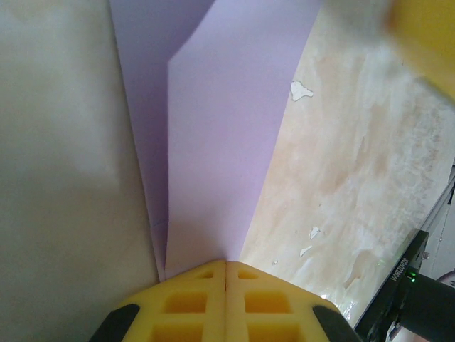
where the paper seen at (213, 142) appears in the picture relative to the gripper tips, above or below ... above
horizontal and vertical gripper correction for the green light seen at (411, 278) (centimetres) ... right by 20.5, down by 16.4
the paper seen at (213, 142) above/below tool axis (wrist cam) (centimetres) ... up by 4.5
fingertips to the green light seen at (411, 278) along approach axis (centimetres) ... 15.5
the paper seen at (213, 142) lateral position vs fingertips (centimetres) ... left by 0.3
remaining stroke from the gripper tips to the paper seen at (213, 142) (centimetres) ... 0.6
